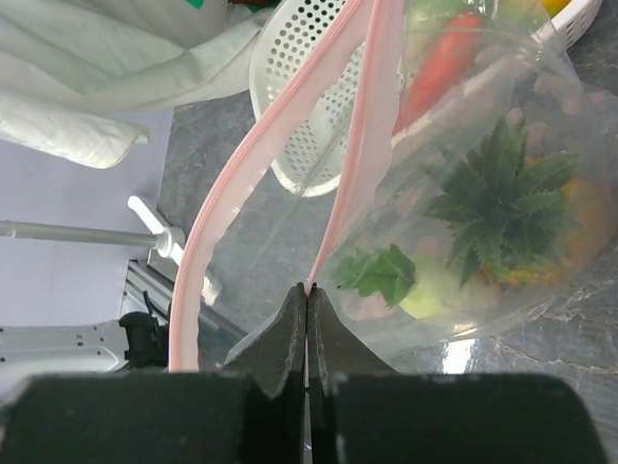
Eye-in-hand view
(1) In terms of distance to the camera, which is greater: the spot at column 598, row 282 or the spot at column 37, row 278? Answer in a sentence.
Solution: That's the spot at column 37, row 278.
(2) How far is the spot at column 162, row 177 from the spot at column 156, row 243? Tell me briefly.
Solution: ~16.4 cm
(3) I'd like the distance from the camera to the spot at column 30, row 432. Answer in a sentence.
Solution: It's about 3.1 cm away.
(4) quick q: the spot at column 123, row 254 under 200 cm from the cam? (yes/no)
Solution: Yes
